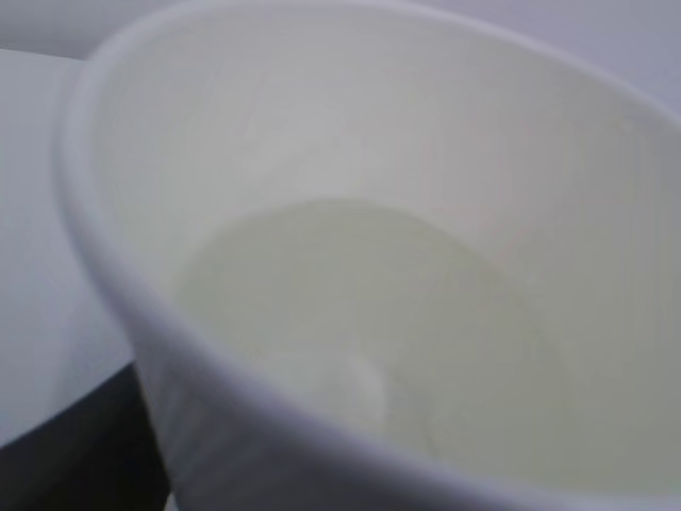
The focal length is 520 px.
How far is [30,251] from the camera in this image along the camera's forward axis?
180 mm

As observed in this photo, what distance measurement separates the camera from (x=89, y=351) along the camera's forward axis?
15.9cm

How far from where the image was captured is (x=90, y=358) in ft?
0.518

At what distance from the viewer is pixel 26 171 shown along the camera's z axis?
0.208 meters

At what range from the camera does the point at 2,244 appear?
0.179 meters

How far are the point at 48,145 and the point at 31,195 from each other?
0.108 feet

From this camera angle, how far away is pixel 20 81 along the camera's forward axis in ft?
0.824

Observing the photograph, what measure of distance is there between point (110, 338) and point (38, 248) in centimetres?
4.6

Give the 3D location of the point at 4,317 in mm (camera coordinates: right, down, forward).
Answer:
(-102, 24, 160)

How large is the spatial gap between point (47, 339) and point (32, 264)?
0.105 feet

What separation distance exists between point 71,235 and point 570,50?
1.055 feet

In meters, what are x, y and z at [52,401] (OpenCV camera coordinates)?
(-0.079, 0.045, 0.146)

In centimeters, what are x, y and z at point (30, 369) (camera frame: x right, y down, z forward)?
(-8.8, 3.8, 15.0)

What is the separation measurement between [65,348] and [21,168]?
3.54 inches

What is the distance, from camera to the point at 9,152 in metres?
0.213

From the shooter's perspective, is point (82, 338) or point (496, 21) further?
point (496, 21)

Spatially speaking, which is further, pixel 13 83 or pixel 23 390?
pixel 13 83

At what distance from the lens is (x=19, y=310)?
6.42 inches

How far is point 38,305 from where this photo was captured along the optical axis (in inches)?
6.54
